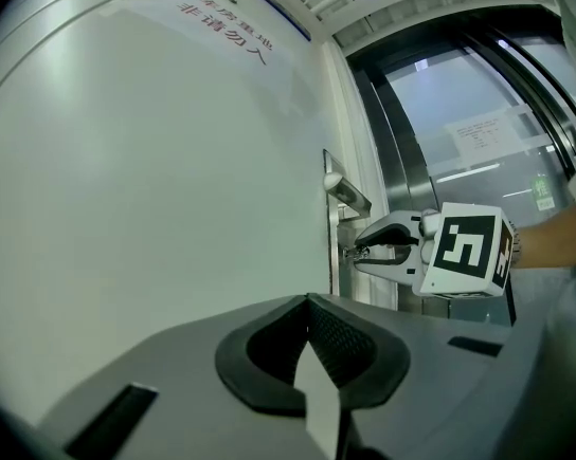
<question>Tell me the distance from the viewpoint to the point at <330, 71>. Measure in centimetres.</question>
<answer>42.6 centimetres</answer>
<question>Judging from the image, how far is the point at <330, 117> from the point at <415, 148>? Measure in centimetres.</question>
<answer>53.3 centimetres</answer>
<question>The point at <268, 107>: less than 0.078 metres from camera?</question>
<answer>nope</answer>
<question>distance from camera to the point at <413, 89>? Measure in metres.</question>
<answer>0.541 metres</answer>
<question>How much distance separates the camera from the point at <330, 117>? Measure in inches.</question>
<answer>13.3 inches</answer>
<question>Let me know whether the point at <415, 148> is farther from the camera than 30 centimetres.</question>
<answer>yep</answer>
